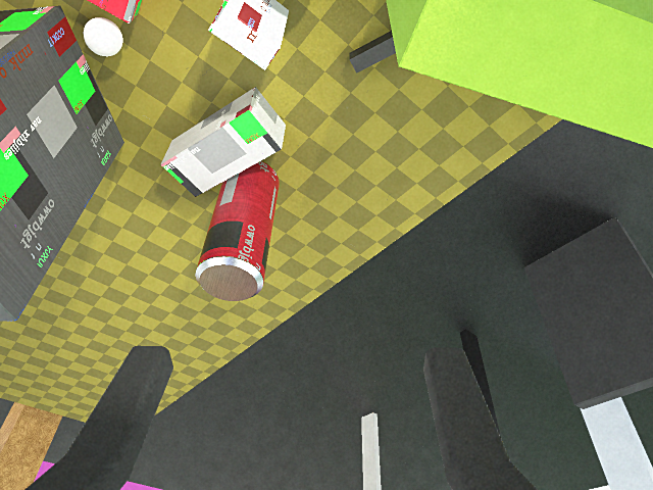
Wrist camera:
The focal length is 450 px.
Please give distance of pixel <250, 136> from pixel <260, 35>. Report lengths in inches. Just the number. 3.8
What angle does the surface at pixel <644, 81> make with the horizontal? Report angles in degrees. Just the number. 0
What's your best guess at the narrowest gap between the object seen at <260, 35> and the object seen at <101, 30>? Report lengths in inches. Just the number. 3.4
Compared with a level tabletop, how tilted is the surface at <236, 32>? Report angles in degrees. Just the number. 0
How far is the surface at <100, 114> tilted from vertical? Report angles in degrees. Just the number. 0
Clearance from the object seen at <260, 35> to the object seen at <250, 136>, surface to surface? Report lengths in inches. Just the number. 2.0
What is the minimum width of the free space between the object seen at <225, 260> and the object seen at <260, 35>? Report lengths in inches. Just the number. 4.7
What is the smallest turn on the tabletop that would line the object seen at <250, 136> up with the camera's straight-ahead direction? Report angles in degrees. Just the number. 56
